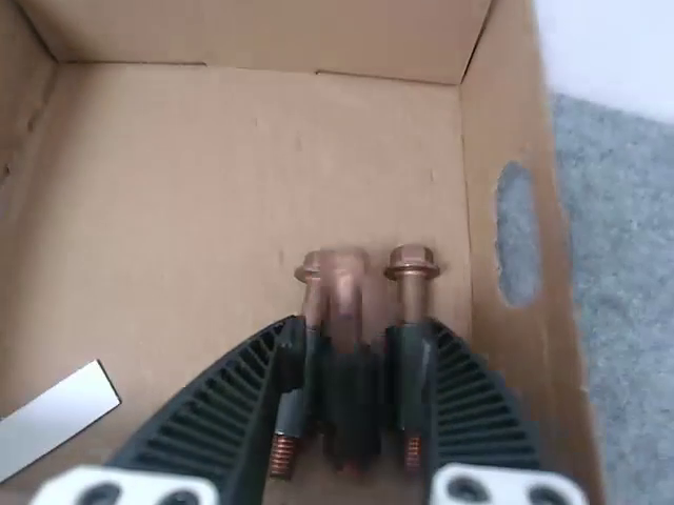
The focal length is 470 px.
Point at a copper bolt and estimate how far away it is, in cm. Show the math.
Position in the image: (413, 267)
Edge pixels: (402, 245), (427, 312)
Size in pixels = sqrt((427 - 402)^2 + (312 - 245)^2) = 72 px
True size: about 2.6 cm
Distance from the camera = focal length * true size / size in pixels = 470 * 2.6 / 72 = 17.0 cm
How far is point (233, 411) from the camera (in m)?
0.093
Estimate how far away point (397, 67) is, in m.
0.211
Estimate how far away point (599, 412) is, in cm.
17.4
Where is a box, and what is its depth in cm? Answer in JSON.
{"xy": [191, 144], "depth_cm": 20.1}
